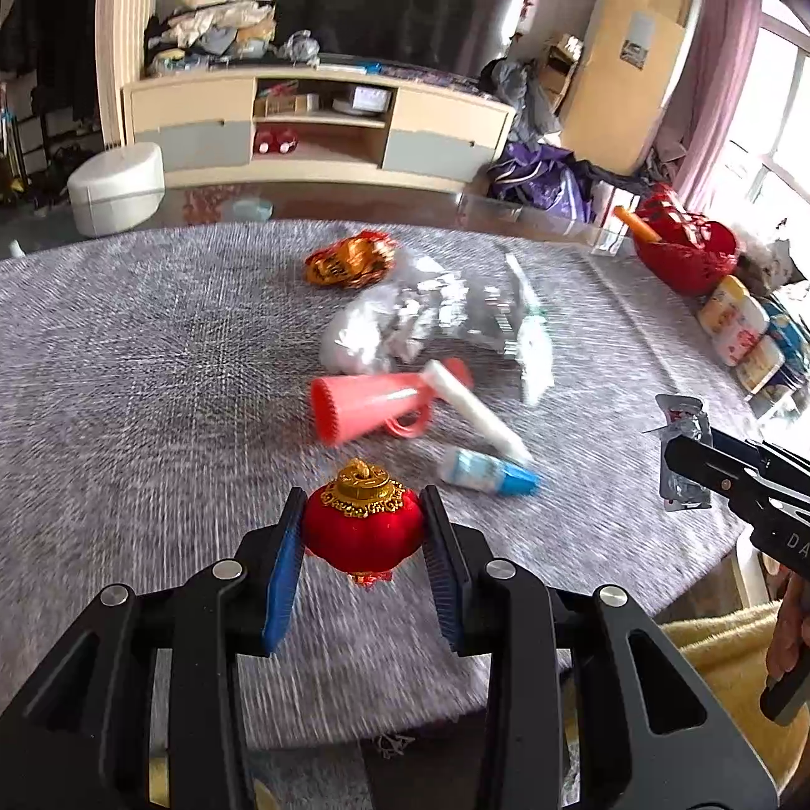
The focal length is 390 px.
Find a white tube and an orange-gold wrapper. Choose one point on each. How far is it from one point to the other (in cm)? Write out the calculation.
White tube: at (474, 409), depth: about 21.0 cm
Orange-gold wrapper: at (349, 259), depth: about 26.2 cm
Difference across the image: about 12.8 cm
Depth difference = 26.2 - 21.0 = 5.2 cm
Distance = sqrt(difference across the image^2 + depth difference^2) = sqrt(12.8^2 + 5.2^2) = 13.8 cm
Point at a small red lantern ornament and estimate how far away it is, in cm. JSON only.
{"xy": [362, 536], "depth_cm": 9.6}
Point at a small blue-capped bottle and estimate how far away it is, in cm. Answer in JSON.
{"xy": [490, 477], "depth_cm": 19.4}
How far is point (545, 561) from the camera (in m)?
0.184
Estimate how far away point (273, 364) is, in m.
0.236
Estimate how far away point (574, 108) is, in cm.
121.7
